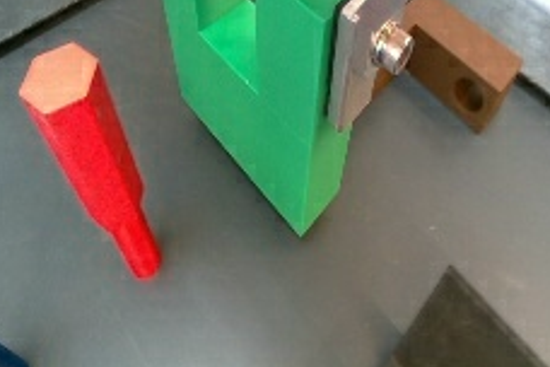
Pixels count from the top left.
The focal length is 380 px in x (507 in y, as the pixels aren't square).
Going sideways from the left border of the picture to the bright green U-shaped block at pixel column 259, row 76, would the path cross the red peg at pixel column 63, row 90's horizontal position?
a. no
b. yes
b
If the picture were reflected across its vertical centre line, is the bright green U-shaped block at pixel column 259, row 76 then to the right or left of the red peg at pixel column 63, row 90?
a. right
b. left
b
